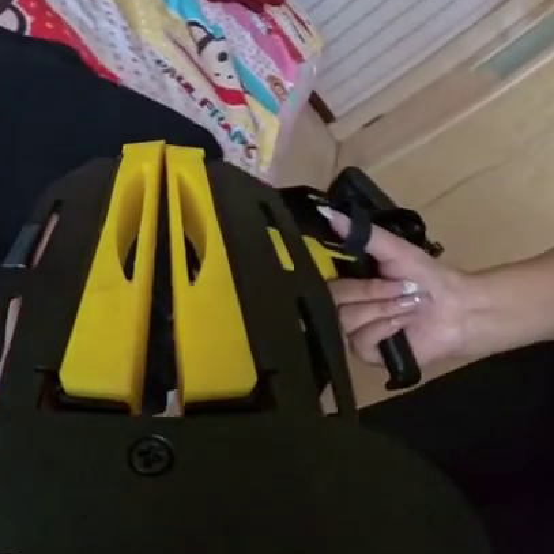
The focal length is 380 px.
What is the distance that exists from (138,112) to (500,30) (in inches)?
124.62

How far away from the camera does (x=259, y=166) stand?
0.513m

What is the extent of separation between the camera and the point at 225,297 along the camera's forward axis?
8.2 cm

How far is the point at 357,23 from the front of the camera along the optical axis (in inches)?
98.00

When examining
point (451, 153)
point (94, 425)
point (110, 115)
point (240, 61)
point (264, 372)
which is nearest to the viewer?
point (94, 425)

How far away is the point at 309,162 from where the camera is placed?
2609mm

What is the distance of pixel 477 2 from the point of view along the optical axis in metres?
2.235

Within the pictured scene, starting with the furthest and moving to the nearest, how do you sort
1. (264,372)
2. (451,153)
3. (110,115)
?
(451,153), (110,115), (264,372)

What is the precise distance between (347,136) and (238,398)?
3323 millimetres

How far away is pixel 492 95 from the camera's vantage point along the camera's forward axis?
1.762 m

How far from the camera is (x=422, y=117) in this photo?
8.139ft

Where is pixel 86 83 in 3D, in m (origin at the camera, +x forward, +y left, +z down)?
(0.246, 0.147, -0.147)

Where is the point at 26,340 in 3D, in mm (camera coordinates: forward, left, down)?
(64, 46, 15)

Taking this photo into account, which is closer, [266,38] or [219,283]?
[219,283]

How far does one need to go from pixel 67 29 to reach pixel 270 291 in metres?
0.433

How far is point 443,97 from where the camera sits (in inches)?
97.04

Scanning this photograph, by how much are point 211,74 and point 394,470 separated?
610 mm

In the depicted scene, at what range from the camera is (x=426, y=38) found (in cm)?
250.6

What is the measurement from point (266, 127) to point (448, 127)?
1.701m

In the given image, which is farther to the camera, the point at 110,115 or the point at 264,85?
the point at 264,85

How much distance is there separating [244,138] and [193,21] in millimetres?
278

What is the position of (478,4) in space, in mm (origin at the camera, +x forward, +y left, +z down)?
(2248, -1664, -1815)
